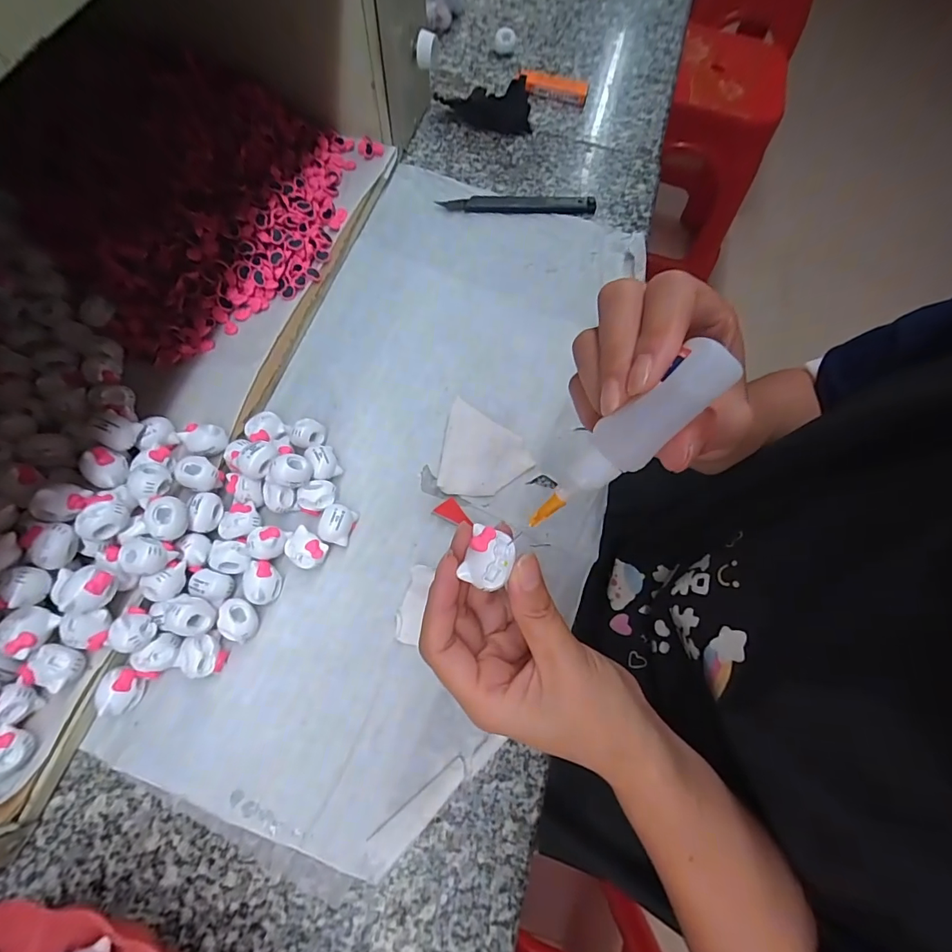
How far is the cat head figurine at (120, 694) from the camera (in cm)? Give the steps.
Edge pixels: (95, 692), (144, 692)
Physical span ≈ 2.8 cm
Apparent span = 144 - 95 = 49 px
Focal length ≈ 460 px
Distance from the camera = focal length * physical span / apparent span = 460 * 2.8 / 49 = 26.3 cm
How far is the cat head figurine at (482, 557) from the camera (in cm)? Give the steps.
Edge pixels: (498, 529), (477, 588)
Physical span ≈ 2.6 cm
Apparent span = sqrt((498 - 477)^2 + (588 - 529)^2) = 63 px
Distance from the camera = focal length * physical span / apparent span = 460 * 2.6 / 63 = 19.0 cm
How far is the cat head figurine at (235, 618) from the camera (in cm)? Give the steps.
Edge pixels: (237, 597), (237, 643)
Physical span ≈ 2.7 cm
Apparent span = 643 - 597 = 46 px
Distance from the camera = focal length * physical span / apparent span = 460 * 2.7 / 46 = 27.0 cm
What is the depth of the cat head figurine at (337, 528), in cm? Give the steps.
Edge pixels: (343, 505), (329, 544)
Physical span ≈ 2.7 cm
Apparent span = sqrt((343 - 329)^2 + (544 - 505)^2) = 41 px
Distance from the camera = focal length * physical span / apparent span = 460 * 2.7 / 41 = 30.3 cm
